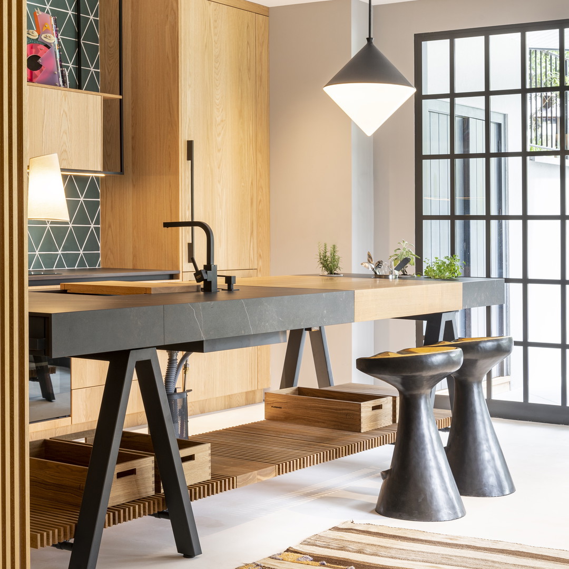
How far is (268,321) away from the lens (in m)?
2.68

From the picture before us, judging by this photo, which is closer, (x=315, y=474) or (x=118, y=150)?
(x=315, y=474)

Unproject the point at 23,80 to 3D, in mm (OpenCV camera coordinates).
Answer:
(-535, -418, 1708)

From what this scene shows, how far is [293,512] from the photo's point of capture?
332 centimetres

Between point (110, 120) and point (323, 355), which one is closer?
point (323, 355)

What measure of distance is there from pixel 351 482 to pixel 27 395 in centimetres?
231

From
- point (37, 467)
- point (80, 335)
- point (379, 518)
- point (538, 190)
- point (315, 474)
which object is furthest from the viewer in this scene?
point (538, 190)

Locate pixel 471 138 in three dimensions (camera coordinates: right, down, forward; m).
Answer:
(1.18, -0.92, 5.26)

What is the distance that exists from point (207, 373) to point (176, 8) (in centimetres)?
225

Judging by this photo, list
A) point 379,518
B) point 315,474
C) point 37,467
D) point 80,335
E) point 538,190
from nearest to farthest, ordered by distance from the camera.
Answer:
point 80,335
point 37,467
point 379,518
point 315,474
point 538,190

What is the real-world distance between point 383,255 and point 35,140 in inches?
93.9

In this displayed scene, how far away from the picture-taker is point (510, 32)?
5102mm

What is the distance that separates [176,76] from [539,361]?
2824 millimetres

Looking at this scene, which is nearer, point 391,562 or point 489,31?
point 391,562

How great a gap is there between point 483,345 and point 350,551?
3.56ft

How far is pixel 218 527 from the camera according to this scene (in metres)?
3.13

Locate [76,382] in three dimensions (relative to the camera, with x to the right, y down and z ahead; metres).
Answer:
(-1.12, 0.52, 4.45)

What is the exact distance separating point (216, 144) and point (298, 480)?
2.43 m

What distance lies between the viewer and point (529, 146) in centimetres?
509

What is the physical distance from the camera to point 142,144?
5246 mm

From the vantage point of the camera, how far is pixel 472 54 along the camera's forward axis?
5.23 metres

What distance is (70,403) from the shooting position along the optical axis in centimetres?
443

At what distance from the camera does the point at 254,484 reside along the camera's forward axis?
3.77 meters
